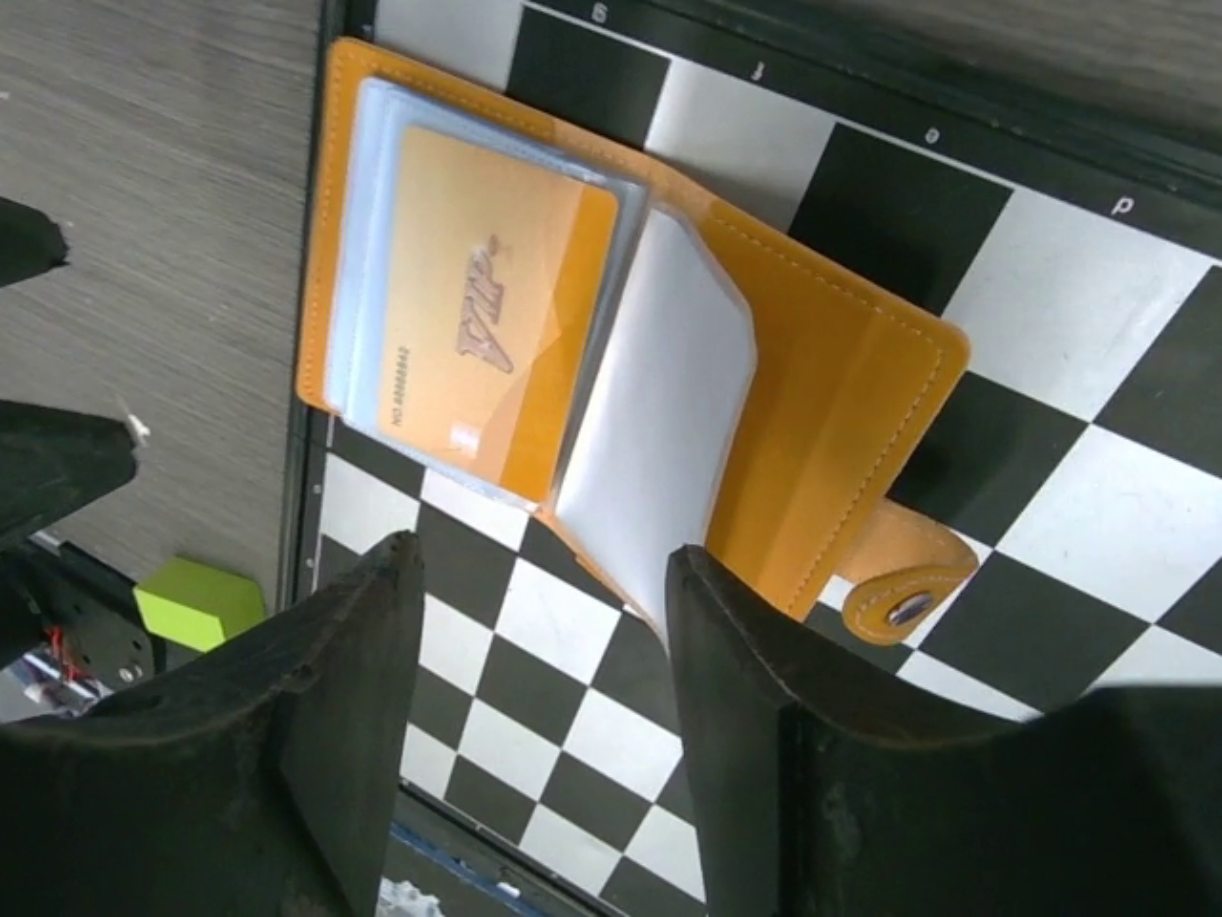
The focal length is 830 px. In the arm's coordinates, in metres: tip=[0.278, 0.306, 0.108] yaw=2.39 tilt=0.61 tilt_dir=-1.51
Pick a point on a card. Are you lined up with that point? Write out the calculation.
Card: at (503, 224)
Going straight down, the gripper lands at: (643, 447)
Offset right in the image ≈ -0.038 m
Offset up in the image ≈ 0.045 m
Image right, in the arm's axes = (cos(yaw), sin(yaw)) = (cos(2.39), sin(2.39)) = (-0.731, 0.683)
Image up, in the arm's axes = (-sin(yaw), cos(yaw)) = (-0.683, -0.731)
Move = offset right · image right + offset up · image up = -0.038 · (-0.731, 0.683) + 0.045 · (-0.683, -0.731) = (-0.003, -0.059) m
Target = tip + move = (0.278, 0.306) + (-0.003, -0.059) = (0.275, 0.247) m
Distance to move = √((-0.003)² + (-0.059)²) = 0.059 m
Lined up (within 0.02 m)? 0.059 ≥ 0.02, so no
